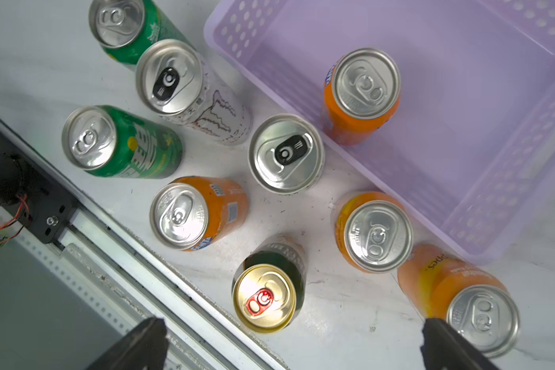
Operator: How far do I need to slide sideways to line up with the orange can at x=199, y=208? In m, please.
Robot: 0.083 metres to the left
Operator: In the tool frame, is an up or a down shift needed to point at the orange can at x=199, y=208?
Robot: down
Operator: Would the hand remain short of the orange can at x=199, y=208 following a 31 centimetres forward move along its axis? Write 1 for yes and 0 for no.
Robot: 0
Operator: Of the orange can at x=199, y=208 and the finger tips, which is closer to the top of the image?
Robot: the orange can at x=199, y=208
